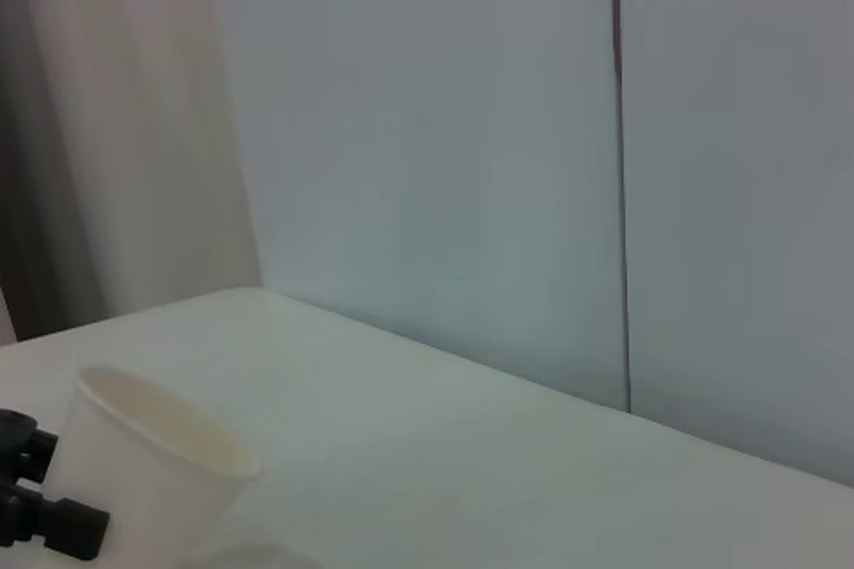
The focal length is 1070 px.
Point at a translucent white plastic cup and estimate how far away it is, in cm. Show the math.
Position in the image: (142, 456)
Opposite edges: (50, 469), (197, 543)
Apparent span = √((197 - 50)² + (543 - 469)²) = 165 px
Actual span ≈ 6.2 cm
Distance = focal length · actual span / apparent span = 1070 · 6.2 / 165 = 40.2 cm
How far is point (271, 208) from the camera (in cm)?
84.6
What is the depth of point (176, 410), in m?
0.455
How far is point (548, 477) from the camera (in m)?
0.531
